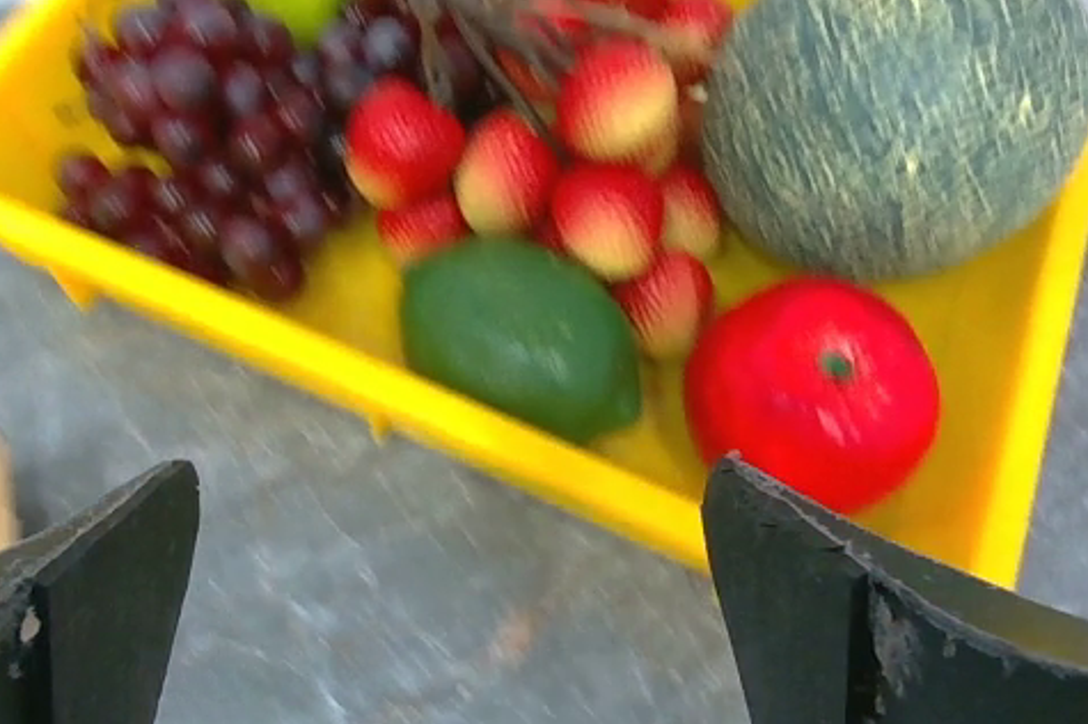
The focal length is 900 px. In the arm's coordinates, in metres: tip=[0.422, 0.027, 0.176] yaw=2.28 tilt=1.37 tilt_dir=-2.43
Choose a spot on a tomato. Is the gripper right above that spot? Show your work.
Tomato: pixel (809, 381)
Where the gripper would land: (463, 664)
Gap right in the image ≈ 0.101 m
Gap up in the image ≈ 0.064 m
Image right, in the arm's axes = (cos(yaw), sin(yaw)) = (cos(2.28), sin(2.28)) = (-0.651, 0.759)
Image up, in the arm's axes = (-sin(yaw), cos(yaw)) = (-0.759, -0.651)
Move = gap right × image right + gap up × image up = 0.101 × (-0.651, 0.759) + 0.064 × (-0.759, -0.651) = (-0.114, 0.035) m
Target = tip + move = (0.422, 0.027) + (-0.114, 0.035) = (0.308, 0.062) m
Length of the move = √((-0.114)² + 0.035²) = 0.119 m
Lined up (within 0.02 m)? 0.119 ≥ 0.02, so no
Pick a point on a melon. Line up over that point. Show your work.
Melon: pixel (901, 111)
Where the gripper would land: (463, 664)
Gap right in the image ≈ 0.128 m
Gap up in the image ≈ 0.130 m
Image right, in the arm's axes = (cos(yaw), sin(yaw)) = (cos(2.28), sin(2.28)) = (-0.651, 0.759)
Image up, in the arm's axes = (-sin(yaw), cos(yaw)) = (-0.759, -0.651)
Move = gap right × image right + gap up × image up = 0.128 × (-0.651, 0.759) + 0.130 × (-0.759, -0.651) = (-0.182, 0.013) m
Target = tip + move = (0.422, 0.027) + (-0.182, 0.013) = (0.240, 0.040) m
Length of the move = √((-0.182)² + 0.013²) = 0.182 m
Already lined up (within 0.02 m)? 0.182 ≥ 0.02, so no
